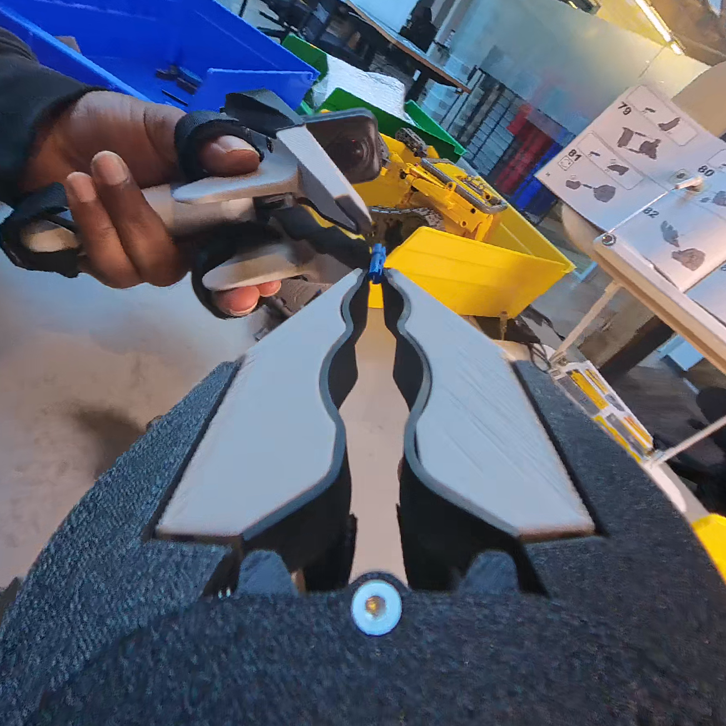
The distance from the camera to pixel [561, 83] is 428.1 centimeters.
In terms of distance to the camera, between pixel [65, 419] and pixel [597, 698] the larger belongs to pixel [65, 419].
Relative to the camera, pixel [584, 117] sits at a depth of 410.9 centimeters.
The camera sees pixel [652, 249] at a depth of 36.5 centimeters.
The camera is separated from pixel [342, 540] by 24.6 centimeters.
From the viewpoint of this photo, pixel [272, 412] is 8.5 centimeters away.
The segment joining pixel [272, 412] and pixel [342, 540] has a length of 18.1 centimeters.
